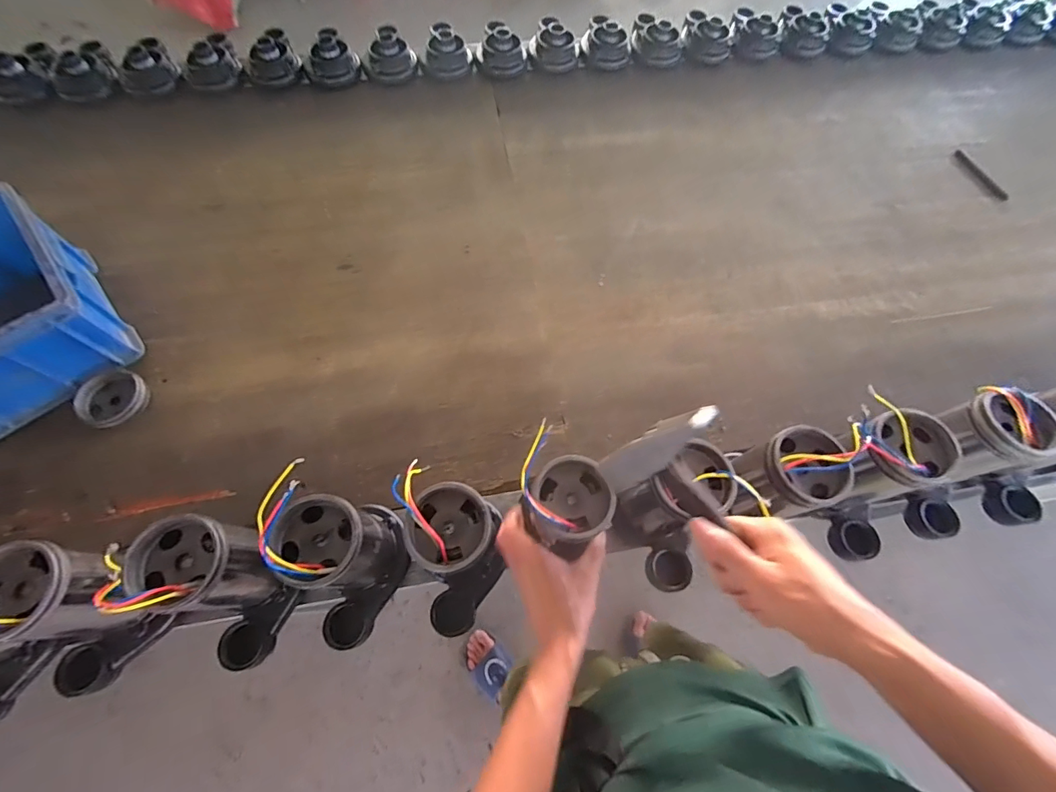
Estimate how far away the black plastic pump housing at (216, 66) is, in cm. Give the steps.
Opposite edges: (182, 69), (243, 69)
True span ≈ 13.3 cm
Apparent span = 243 - 182 = 61 px
Focal length ≈ 450 px
Depth = focal length · true span / apparent span = 450 · 13.3 / 61 = 98.1 cm
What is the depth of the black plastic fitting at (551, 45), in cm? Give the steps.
Opposite edges: (553, 18), (553, 74)
True span ≈ 13.3 cm
Apparent span = 74 - 18 = 56 px
Depth = focal length · true span / apparent span = 450 · 13.3 / 56 = 106.9 cm
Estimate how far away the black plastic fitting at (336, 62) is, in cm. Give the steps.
Opposite edges: (332, 27), (332, 89)
True span ≈ 13.8 cm
Apparent span = 89 - 27 = 62 px
Depth = focal length · true span / apparent span = 450 · 13.8 / 62 = 100.2 cm
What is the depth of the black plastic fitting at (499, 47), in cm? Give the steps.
Opposite edges: (500, 21), (500, 79)
True span ≈ 13.4 cm
Apparent span = 79 - 21 = 58 px
Depth = focal length · true span / apparent span = 450 · 13.4 / 58 = 104.0 cm
